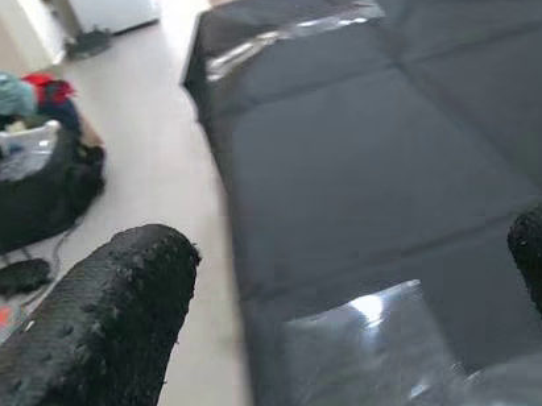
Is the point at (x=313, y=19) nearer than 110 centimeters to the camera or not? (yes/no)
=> Yes
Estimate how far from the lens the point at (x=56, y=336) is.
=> 7 centimeters
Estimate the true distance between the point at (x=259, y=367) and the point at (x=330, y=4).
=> 46 centimeters
